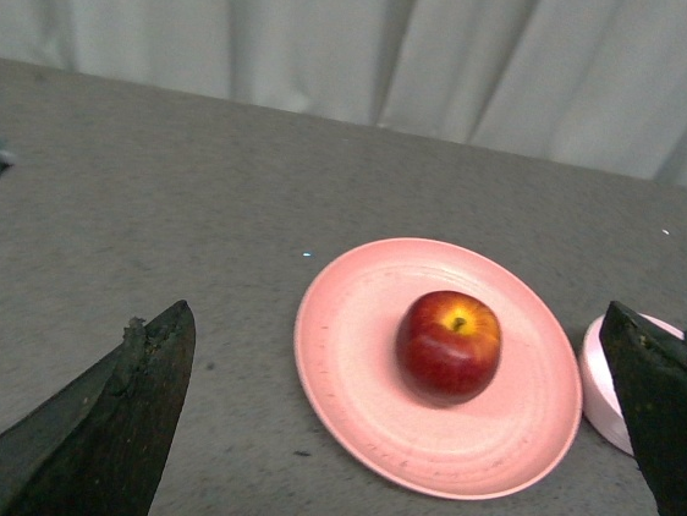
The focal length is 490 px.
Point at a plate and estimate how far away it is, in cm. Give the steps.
Position in the image: (485, 448)
Endpoints: (312, 285), (564, 453)
Size in the image = sqrt((564 - 312)**2 + (453 - 285)**2) = 303 px
True size ~ 22.4 cm
Depth = focal length * true size / size in the image = 490 * 22.4 / 303 = 36.2 cm
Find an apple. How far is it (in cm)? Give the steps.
Position in the image: (448, 344)
Endpoints: (428, 400), (467, 295)
Size in the image = sqrt((467 - 428)**2 + (400 - 295)**2) = 112 px
True size ~ 8.1 cm
Depth = focal length * true size / size in the image = 490 * 8.1 / 112 = 35.4 cm
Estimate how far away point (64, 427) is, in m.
0.07
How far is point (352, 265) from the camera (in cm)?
43.9
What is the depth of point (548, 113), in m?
0.62
